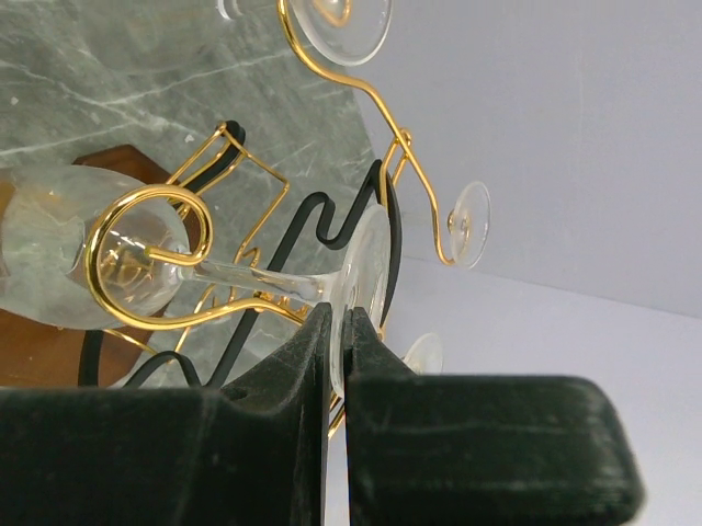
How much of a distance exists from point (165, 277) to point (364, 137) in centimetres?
51.4

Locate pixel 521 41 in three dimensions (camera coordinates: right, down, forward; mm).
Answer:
(167, -226, 440)

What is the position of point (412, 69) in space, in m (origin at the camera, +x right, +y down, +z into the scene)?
(0.067, -0.236, 0.532)

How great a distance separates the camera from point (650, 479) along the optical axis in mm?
438

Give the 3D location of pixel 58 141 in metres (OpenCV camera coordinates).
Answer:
(-0.239, -0.094, 0.338)

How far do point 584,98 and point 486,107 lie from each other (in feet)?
0.355

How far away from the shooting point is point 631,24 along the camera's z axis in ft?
1.248

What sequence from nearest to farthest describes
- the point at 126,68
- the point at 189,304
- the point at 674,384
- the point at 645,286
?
1. the point at 126,68
2. the point at 189,304
3. the point at 674,384
4. the point at 645,286

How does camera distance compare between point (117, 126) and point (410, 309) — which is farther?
point (410, 309)

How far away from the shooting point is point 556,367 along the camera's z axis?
1.802 feet

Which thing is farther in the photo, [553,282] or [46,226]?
[553,282]

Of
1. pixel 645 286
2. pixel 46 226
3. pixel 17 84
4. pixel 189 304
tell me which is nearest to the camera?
pixel 46 226

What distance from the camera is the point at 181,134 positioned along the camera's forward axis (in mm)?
419

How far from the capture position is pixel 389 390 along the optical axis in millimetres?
33

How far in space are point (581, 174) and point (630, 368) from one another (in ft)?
0.797

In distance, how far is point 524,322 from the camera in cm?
61.0

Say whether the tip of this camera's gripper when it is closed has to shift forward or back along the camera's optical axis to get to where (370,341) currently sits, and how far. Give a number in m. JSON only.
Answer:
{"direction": "back", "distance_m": 0.044}

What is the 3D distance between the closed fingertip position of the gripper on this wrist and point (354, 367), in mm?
62

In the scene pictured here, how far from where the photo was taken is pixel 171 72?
0.401 m

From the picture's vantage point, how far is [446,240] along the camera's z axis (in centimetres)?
33.6

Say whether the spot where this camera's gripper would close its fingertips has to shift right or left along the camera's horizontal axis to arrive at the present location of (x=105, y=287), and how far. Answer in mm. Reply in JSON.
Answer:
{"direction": "left", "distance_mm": 95}

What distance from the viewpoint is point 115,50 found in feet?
1.176

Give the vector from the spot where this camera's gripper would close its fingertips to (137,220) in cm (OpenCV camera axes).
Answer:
(-8.6, -3.2, 2.2)

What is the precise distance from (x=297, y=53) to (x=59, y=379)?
34.4 centimetres

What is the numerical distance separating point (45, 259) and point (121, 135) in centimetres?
25.0

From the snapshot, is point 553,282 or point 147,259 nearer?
point 147,259

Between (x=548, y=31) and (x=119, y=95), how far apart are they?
0.406 meters
